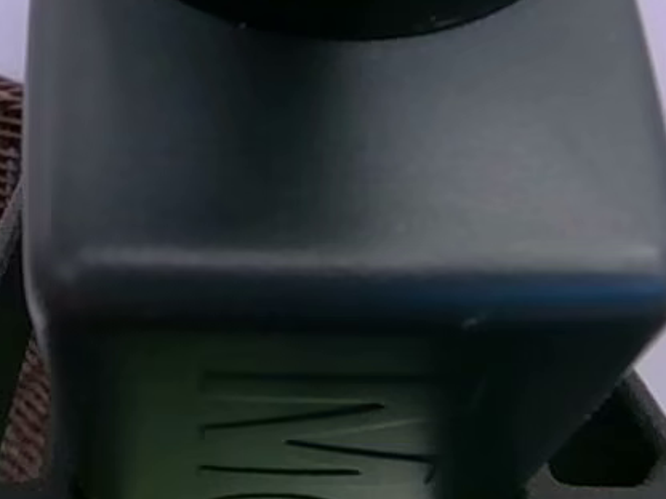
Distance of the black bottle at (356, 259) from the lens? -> 0.062 m
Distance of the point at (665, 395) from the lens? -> 0.328 m
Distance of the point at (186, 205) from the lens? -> 0.061 m
